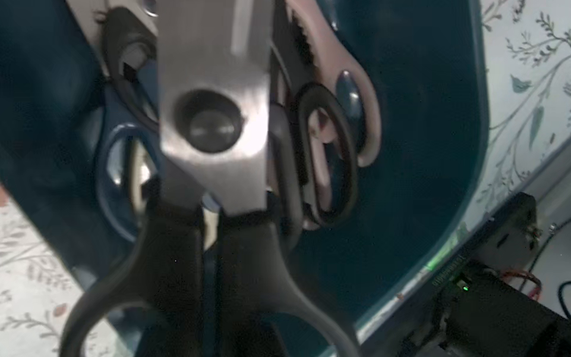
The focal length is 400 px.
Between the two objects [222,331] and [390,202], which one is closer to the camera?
[222,331]

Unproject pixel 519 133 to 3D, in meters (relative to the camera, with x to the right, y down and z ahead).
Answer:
(0.170, -0.035, 0.342)

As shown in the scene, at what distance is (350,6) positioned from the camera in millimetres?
187

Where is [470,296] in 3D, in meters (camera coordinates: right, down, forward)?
(0.127, 0.075, 0.335)

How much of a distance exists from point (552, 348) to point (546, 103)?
0.165 m

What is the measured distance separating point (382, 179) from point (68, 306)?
0.532ft

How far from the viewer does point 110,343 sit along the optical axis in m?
0.195

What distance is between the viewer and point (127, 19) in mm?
125

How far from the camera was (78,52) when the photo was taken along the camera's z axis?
13.1 centimetres

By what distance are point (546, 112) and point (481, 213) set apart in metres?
0.091

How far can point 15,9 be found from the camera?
113mm

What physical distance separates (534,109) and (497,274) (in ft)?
0.398

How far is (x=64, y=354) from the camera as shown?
0.081m

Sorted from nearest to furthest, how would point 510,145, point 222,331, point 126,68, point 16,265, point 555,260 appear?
point 222,331, point 126,68, point 16,265, point 510,145, point 555,260

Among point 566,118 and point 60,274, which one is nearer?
point 60,274

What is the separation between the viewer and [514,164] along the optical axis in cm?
35.5

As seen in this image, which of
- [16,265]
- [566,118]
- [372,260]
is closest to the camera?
[16,265]

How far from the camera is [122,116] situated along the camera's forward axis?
133 millimetres

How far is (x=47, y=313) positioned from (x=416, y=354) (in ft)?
0.891

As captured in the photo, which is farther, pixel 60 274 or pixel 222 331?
pixel 60 274

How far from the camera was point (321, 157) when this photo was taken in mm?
189

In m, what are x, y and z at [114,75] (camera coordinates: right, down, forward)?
(-0.059, -0.033, 0.128)

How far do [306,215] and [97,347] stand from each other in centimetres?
11.7
